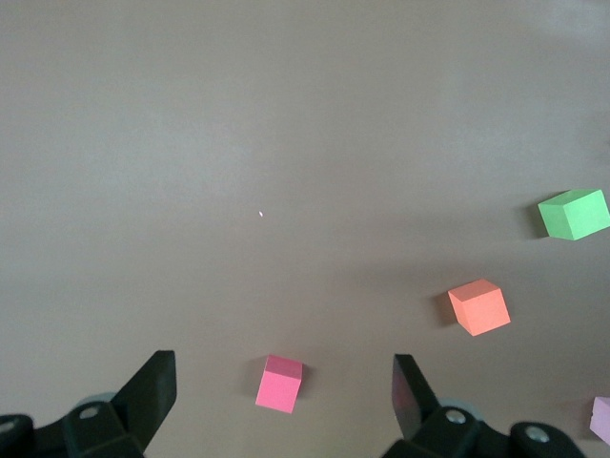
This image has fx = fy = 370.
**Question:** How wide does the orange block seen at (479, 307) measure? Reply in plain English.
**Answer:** I'd put it at 7.2 cm.

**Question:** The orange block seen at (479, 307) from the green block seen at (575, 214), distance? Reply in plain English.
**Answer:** Close to 19.8 cm.

